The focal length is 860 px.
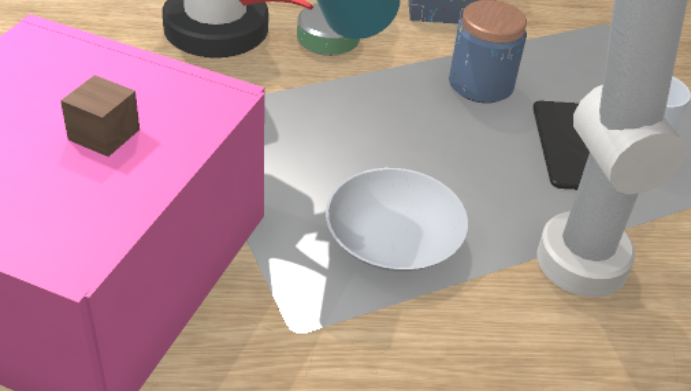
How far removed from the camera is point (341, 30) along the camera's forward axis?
0.84m

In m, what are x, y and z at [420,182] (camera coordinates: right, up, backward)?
(0.081, 0.014, -0.922)

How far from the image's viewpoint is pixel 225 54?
1101 mm

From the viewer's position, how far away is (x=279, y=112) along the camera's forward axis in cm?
103.4

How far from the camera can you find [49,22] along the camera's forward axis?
853 millimetres

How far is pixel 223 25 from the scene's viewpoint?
1101 mm

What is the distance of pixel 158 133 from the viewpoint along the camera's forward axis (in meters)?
0.74

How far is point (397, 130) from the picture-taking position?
102.4cm

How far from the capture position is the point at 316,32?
1.11 metres

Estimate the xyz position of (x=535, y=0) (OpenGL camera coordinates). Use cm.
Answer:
(28.6, 29.4, -127.1)
